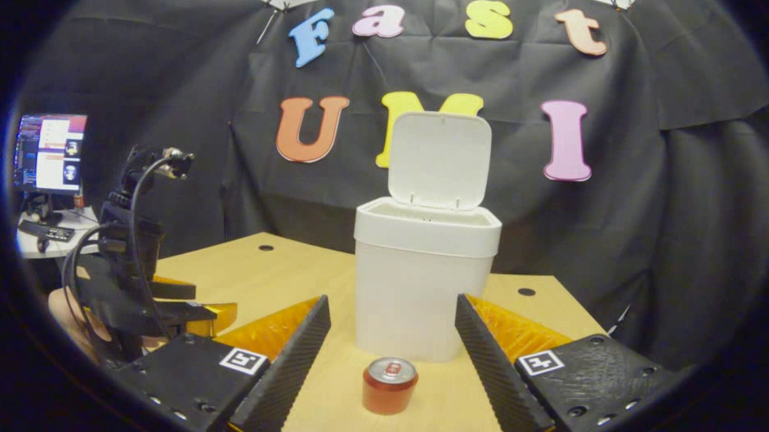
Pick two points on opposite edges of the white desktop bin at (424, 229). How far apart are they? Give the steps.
Real size ≈ 19.3 cm
Edge pixels: (355, 229), (498, 243)
Apparent size = √((498 − 355)² + (243 − 229)²) = 144 px
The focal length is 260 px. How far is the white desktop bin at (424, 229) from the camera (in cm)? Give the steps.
Depth = focal length × real size ÷ apparent size = 260 × 19.3 ÷ 144 = 34.8 cm
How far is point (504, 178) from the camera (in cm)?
78.7
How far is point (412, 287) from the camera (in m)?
0.335
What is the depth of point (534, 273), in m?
0.765
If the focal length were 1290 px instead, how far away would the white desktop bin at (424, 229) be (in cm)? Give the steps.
Depth = focal length × real size ÷ apparent size = 1290 × 19.3 ÷ 144 = 172.9 cm
